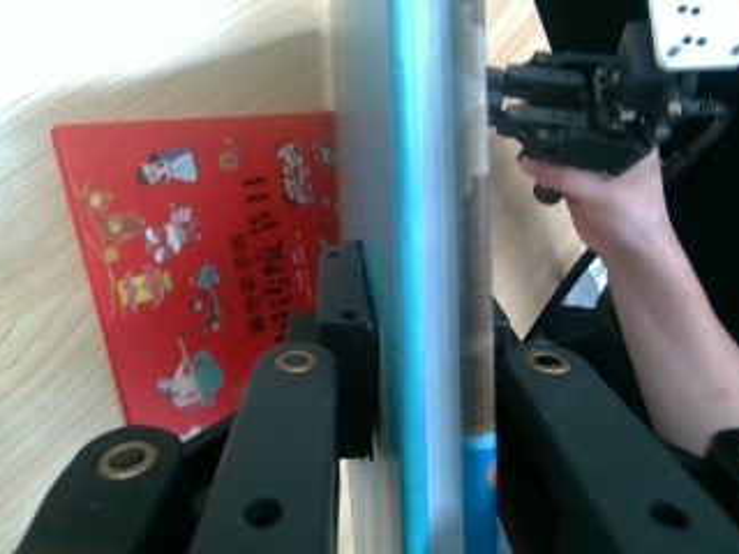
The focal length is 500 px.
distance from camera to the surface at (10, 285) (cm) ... 20.3
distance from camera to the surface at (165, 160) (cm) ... 23.6
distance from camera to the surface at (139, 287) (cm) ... 22.8
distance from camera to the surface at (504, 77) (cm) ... 32.3
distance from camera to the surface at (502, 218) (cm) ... 43.0
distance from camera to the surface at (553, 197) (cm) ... 38.7
